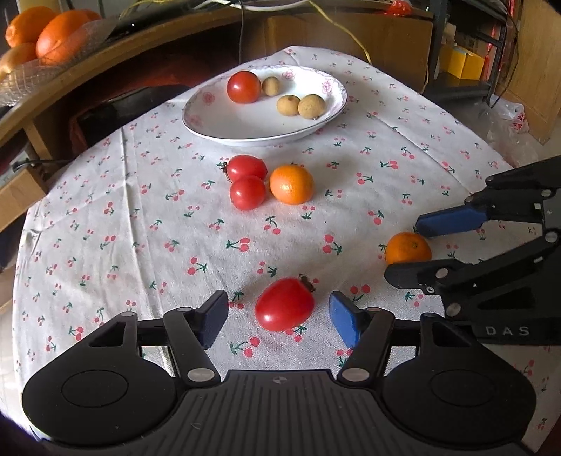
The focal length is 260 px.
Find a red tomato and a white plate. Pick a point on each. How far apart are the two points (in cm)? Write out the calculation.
Red tomato: pixel (284, 303), depth: about 13.8 cm
White plate: pixel (210, 122), depth: about 27.4 cm
Gap across the image: about 18.6 cm
Depth gap = 27.4 - 13.8 = 13.6 cm
Distance = sqrt(gap across the image^2 + depth gap^2) = sqrt(18.6^2 + 13.6^2) = 23.0 cm
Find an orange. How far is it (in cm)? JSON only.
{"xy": [291, 184], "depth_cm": 19.0}
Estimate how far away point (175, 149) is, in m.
0.272
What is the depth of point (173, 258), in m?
0.192
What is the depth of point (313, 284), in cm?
17.3
